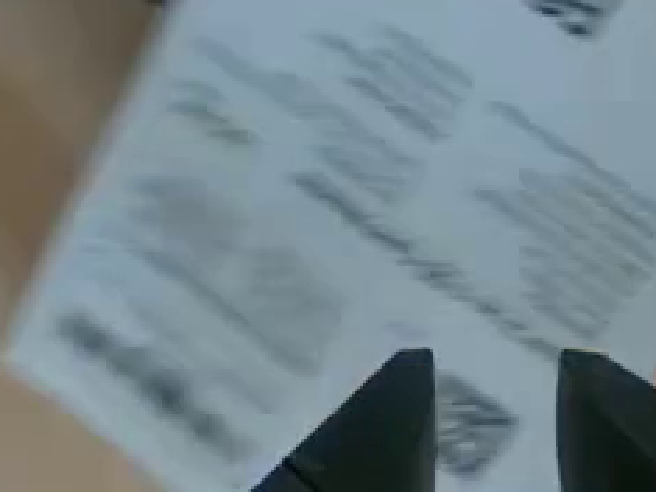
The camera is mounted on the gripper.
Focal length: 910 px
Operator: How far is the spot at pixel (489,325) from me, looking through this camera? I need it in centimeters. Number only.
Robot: 13.0
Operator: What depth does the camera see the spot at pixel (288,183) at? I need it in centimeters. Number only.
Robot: 13.6
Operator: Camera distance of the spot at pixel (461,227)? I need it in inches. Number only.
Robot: 5.0
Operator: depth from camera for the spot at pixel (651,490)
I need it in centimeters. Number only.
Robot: 7.3
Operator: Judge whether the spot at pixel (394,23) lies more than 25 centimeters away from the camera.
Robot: no
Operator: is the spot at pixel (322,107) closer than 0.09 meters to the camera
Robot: no
